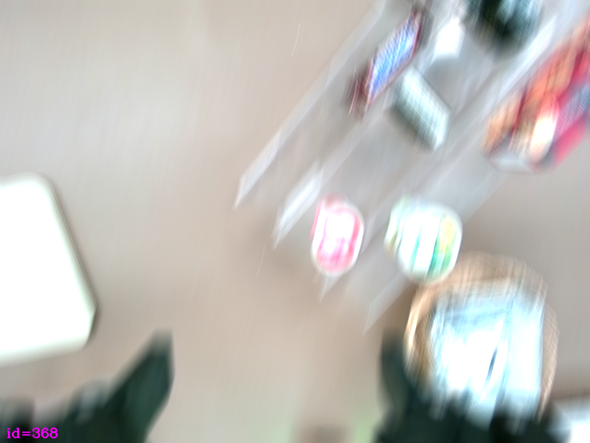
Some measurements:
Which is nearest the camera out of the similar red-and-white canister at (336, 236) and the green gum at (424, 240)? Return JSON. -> {"answer": "green gum"}
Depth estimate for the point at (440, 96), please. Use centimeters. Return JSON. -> {"answer_cm": 53.6}
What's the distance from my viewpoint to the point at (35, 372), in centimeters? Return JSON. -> {"answer_cm": 63.0}
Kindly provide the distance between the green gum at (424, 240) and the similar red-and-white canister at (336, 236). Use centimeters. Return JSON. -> {"answer_cm": 10.1}
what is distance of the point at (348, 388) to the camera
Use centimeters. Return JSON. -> {"answer_cm": 64.8}
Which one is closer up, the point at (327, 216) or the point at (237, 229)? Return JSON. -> {"answer": "point at (327, 216)"}
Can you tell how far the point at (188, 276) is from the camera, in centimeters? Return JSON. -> {"answer_cm": 59.9}
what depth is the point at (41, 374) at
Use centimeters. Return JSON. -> {"answer_cm": 63.1}
